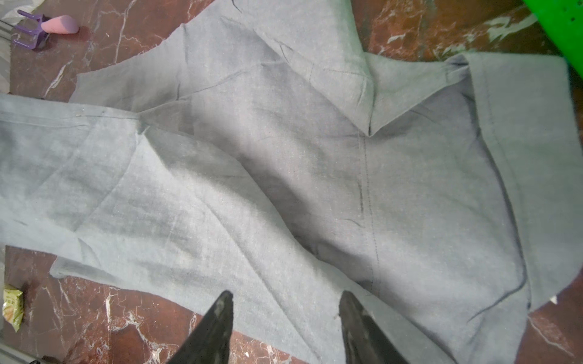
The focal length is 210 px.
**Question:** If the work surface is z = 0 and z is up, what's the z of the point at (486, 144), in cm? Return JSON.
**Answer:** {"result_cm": 2.3}

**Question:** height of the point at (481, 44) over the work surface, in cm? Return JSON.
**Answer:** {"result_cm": 0.0}

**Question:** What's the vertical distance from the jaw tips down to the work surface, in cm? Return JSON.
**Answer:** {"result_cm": 11.9}

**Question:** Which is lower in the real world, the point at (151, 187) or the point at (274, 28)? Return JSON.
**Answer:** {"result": "point at (274, 28)"}

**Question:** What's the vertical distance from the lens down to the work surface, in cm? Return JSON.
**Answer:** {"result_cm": 20.8}

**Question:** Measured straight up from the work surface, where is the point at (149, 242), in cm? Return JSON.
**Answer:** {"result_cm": 8.4}

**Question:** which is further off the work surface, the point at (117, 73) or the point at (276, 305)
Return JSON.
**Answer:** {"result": "point at (276, 305)"}

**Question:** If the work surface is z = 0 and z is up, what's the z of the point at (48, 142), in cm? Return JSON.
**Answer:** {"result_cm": 10.8}

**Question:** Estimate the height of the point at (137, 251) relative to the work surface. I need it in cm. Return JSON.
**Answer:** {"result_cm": 8.5}

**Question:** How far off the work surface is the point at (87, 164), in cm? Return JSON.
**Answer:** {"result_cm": 9.7}

